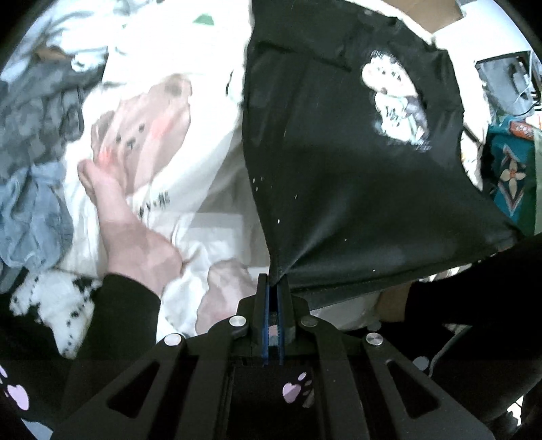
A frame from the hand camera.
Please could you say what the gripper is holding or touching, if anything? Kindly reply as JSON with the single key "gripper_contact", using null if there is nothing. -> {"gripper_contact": "black garment"}
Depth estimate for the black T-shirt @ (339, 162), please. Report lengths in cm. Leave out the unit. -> 25.7
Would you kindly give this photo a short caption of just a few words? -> Gripper at a black garment on patterned bedding
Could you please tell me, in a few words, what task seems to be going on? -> Handling laundry, perhaps folding clothes
